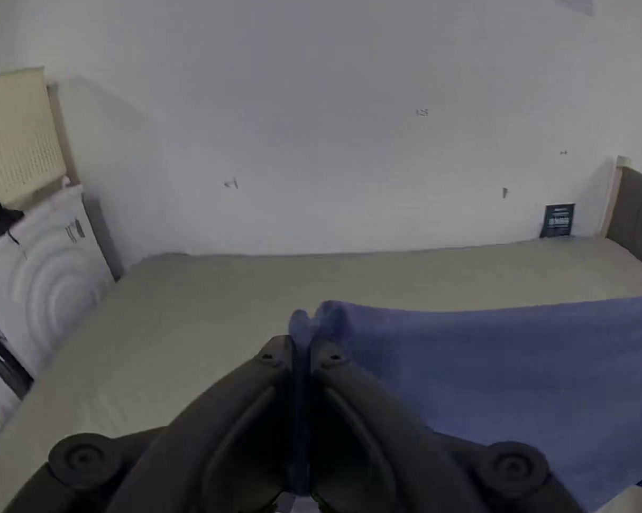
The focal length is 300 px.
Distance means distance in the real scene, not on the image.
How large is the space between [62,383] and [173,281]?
1.670ft

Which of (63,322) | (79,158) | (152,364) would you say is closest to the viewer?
(152,364)

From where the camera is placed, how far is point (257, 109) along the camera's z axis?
0.83 meters

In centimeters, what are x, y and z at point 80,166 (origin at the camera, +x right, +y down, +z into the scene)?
(-99.2, -34.2, 93.3)

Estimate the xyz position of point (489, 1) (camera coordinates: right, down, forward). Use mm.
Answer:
(556, -769, 605)

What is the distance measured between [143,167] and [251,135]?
445mm

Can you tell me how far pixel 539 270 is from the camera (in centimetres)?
84.5

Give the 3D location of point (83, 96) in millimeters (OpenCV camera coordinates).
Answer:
(-901, -577, 782)

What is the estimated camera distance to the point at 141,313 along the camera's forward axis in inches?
31.74

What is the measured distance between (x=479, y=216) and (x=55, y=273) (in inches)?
59.28

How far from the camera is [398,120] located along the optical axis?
842 mm

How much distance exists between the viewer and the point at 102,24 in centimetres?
63.8

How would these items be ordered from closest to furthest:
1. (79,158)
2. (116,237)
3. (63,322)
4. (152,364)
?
(152,364) < (63,322) < (79,158) < (116,237)

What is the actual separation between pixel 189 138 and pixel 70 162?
61.1cm

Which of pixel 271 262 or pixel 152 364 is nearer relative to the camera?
pixel 152 364

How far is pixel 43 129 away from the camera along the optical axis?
0.70 meters

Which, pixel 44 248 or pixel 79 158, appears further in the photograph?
pixel 79 158

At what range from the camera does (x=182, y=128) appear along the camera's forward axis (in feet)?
2.84

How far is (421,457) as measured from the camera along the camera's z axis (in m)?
0.05

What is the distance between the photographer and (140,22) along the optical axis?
0.66m

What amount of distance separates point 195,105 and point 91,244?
2.222 feet

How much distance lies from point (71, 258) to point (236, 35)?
3.117ft
